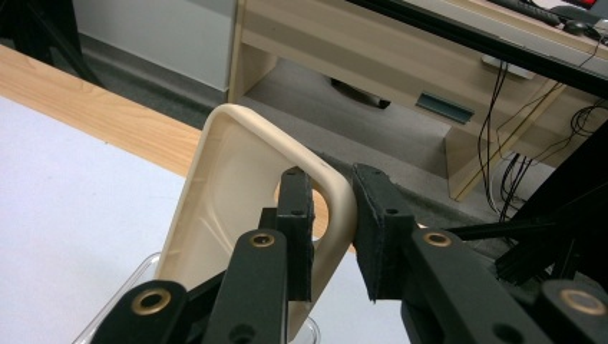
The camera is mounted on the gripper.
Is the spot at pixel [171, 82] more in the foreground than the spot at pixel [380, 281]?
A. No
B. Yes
A.
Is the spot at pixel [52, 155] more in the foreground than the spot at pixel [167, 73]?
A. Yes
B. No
A.
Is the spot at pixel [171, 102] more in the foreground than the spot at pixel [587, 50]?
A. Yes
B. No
B.
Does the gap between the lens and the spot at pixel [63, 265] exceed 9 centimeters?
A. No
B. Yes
B.
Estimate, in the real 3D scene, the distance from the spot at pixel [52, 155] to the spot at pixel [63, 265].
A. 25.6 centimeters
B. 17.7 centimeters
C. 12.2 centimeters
C.
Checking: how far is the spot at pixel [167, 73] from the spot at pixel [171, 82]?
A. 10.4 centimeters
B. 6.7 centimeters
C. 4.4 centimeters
C.
